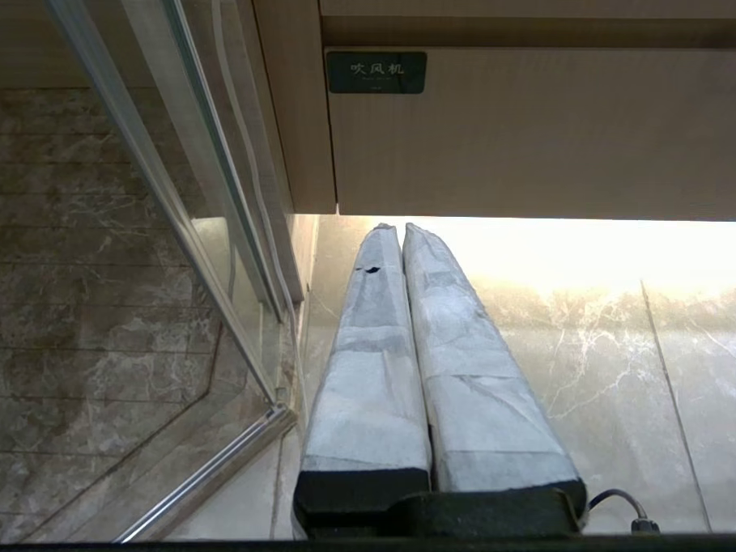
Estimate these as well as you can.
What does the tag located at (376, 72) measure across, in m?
0.043 m
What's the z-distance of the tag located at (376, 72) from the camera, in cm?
51.0 cm
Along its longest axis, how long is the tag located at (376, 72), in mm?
96 mm
